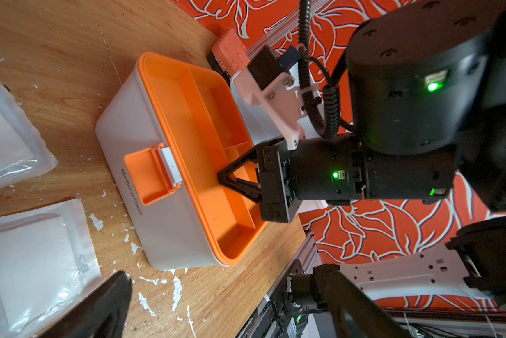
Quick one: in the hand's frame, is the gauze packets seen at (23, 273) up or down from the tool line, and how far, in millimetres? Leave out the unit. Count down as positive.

64

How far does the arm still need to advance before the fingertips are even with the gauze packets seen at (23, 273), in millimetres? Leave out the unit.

52

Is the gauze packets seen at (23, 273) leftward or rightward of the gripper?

left

